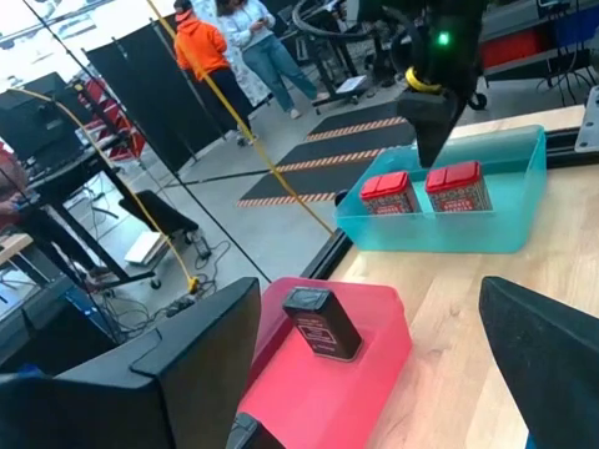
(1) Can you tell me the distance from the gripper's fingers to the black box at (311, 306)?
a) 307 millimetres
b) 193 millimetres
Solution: a
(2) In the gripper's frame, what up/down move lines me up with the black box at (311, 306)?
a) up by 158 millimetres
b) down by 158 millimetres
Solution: b
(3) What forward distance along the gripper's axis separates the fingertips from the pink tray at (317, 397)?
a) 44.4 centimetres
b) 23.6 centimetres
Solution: b
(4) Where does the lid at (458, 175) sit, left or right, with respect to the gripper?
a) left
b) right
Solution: b
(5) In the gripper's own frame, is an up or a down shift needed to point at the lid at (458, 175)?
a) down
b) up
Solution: a
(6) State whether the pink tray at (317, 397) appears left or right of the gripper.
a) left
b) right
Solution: a
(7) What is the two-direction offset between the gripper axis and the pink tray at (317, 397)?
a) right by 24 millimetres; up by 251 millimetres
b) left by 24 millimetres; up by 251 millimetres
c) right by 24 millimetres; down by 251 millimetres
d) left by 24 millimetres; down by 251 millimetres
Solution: d
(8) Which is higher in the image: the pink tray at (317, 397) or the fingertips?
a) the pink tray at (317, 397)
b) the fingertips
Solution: b
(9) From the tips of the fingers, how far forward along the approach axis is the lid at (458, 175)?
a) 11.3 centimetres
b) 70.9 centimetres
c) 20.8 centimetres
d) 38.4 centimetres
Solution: d
